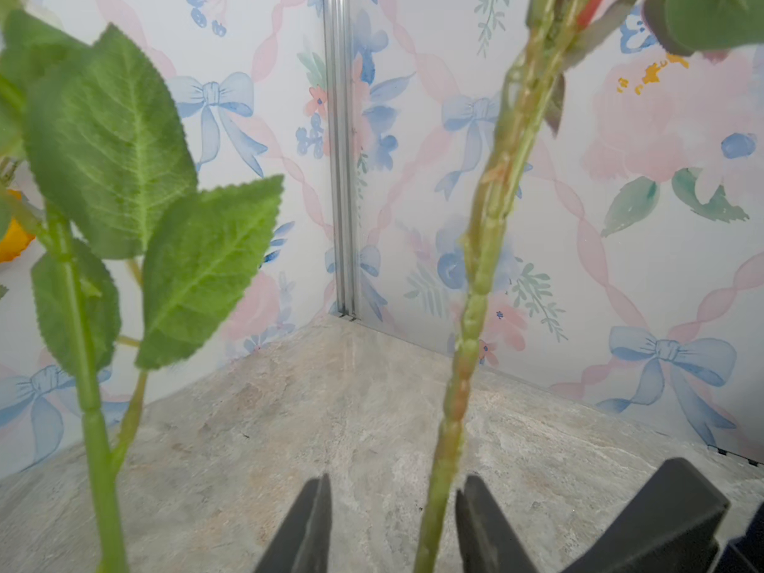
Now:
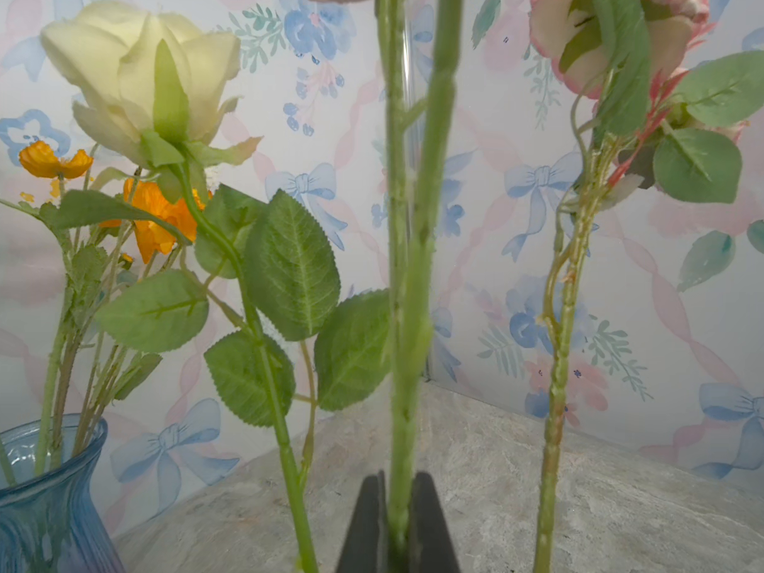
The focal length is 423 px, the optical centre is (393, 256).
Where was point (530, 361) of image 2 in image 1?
[455, 302]
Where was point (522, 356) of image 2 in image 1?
[448, 296]
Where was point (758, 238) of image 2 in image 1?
[681, 186]
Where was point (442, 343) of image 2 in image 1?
[369, 281]
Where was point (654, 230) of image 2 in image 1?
[585, 173]
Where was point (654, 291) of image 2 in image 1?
[579, 236]
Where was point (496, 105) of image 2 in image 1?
[437, 25]
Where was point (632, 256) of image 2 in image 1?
[562, 200]
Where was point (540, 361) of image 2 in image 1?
[465, 302]
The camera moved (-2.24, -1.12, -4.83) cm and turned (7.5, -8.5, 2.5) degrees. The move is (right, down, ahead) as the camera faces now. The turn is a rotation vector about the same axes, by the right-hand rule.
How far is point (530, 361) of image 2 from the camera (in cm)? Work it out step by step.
Same point in image 1: (455, 302)
Lens distortion: small
Corrected for the turn = (455, 302) rotated by (-7.5, 8.5, -2.5) degrees = (527, 358)
Shift in x = 527 - 530 = -3 px, too small to triangulate
Depth by eye ≈ 77.3 cm
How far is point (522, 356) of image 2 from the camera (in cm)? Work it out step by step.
Same point in image 1: (448, 296)
Lens distortion: small
Corrected for the turn = (448, 296) rotated by (-7.5, 8.5, -2.5) degrees = (519, 351)
Shift in y = 351 - 356 = -5 px, too small to triangulate
Depth by eye ≈ 78.5 cm
